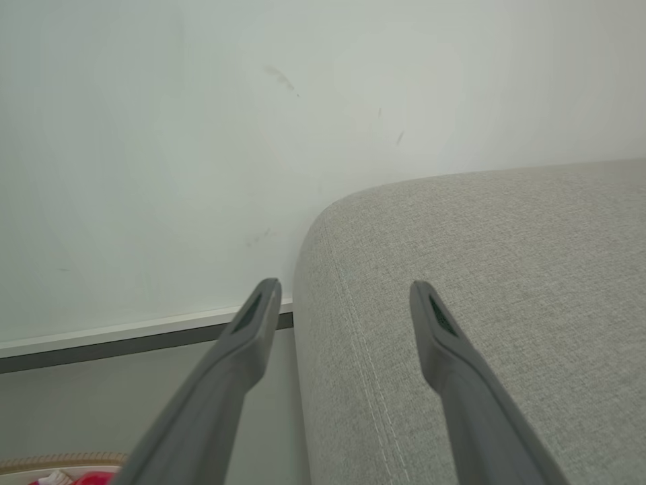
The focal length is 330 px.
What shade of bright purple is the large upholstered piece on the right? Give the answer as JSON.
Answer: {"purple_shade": null, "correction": "The upholstered piece is not purple; it is grey."}
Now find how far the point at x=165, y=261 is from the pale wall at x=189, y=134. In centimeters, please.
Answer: It's about 20.5 cm.
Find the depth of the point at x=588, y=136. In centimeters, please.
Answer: 51.7 cm.
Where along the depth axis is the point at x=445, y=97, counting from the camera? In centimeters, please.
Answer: Roughly 45.9 cm.
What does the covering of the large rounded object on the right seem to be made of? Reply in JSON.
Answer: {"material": "woven fabric"}
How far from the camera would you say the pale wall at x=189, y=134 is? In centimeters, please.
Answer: Approximately 43.9 cm.
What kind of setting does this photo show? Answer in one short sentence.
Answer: It shows an indoor room with a piece of upholstered furniture against a plain, slightly scuffed wall.
